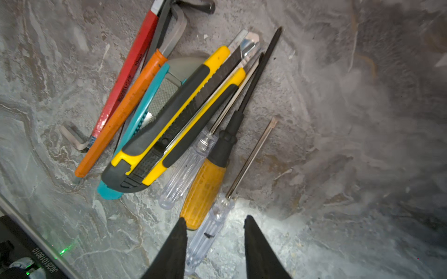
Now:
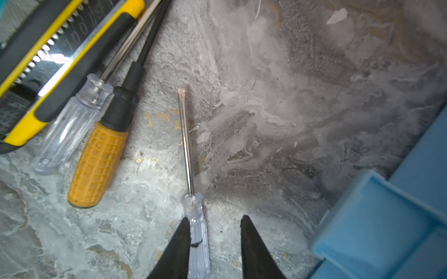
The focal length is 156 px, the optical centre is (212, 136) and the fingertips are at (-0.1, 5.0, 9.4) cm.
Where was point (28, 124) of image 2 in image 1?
[157, 170]
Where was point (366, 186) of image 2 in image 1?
out of view
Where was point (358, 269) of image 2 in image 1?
out of view
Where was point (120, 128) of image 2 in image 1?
[220, 164]
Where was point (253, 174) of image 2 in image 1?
[355, 220]
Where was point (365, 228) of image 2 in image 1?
out of view
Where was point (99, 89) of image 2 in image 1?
[209, 139]
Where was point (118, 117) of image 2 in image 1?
[220, 154]
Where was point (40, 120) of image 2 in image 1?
[165, 166]
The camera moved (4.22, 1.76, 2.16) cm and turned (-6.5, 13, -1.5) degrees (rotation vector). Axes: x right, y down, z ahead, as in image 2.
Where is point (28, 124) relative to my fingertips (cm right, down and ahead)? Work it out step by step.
Match in image 1: (157, 170)
Lens distortion: small
Corrected for the turn = (157, 170) rotated by (6.5, -13, 1.5) degrees = (114, 153)
Disparity in x = 114 − 28 = 86 px
Pixels from centre = 114 − 212 = -98 px
Depth = (focal length × move right − pixels from centre × move ahead) / disparity = (156 × 4.22 − (-98) × 2.16) / 86 = (658.32 − (-211.68)) / 86 = 870 / 86 = 10.1 cm
Right of the camera = (x − centre x) × depth / focal length = (28 − 212) × 10.1 / 156 = -11.9 cm
Down from the camera = (y − centre y) × depth / focal length = (124 − 136) × 10.1 / 156 = -0.8 cm
From the fingertips = (right, down, depth) − fingertips = (-11.9, -0.8, 10.1) − (-0.1, 5.0, 9.4) = (-11.8, -5.8, 0.7) cm
Between the fingers? no
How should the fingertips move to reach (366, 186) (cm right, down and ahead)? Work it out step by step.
Match in image 1: out of view, so can't triangulate
Depth by eye ≈ 7.5 cm
Right of the camera ≈ 7.4 cm
Down from the camera ≈ 2.2 cm
From the fingertips = (right, down, depth) − fingertips = (7.4, 2.2, 7.5) − (-0.1, 5.0, 9.4) = (7.5, -2.8, -1.9) cm
Between the fingers? no
